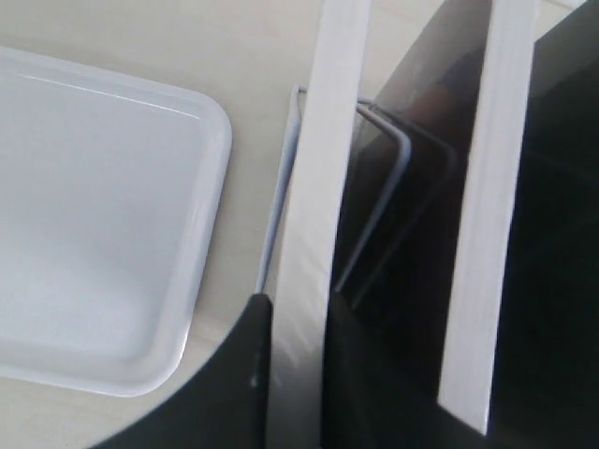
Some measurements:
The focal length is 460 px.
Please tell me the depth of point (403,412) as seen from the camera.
~69 mm
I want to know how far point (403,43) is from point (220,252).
~203 mm
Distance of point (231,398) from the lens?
~72 mm
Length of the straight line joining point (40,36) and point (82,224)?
~132 mm
